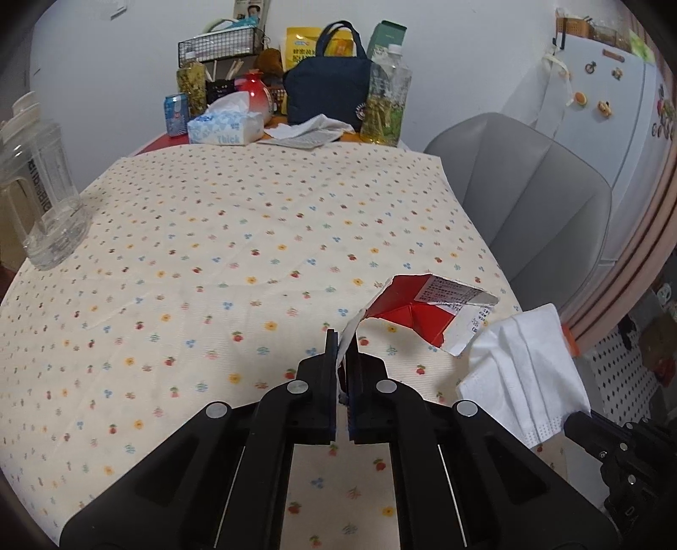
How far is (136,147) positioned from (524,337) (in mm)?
1273

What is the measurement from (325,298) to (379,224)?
0.123 m

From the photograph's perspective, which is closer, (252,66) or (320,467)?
(320,467)

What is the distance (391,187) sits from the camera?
13.97 inches

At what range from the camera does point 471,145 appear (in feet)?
1.651

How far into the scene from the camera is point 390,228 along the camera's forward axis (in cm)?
28.0

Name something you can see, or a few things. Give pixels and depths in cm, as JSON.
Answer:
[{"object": "red carton", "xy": [419, 317], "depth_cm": 12.5}]

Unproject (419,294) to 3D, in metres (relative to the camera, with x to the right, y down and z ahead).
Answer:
(0.039, 0.011, 0.119)

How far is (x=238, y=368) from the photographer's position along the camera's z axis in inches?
6.01

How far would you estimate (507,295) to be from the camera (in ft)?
0.754

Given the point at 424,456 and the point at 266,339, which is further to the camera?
the point at 266,339

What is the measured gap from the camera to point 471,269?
249 mm

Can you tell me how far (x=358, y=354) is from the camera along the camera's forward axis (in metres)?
0.097

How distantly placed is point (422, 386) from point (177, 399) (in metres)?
0.163

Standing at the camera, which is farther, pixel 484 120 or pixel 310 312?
pixel 484 120

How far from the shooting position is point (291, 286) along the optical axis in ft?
0.677

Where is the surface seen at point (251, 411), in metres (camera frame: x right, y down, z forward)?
(-0.028, 0.046, 0.073)

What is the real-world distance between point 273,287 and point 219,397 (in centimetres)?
9.7
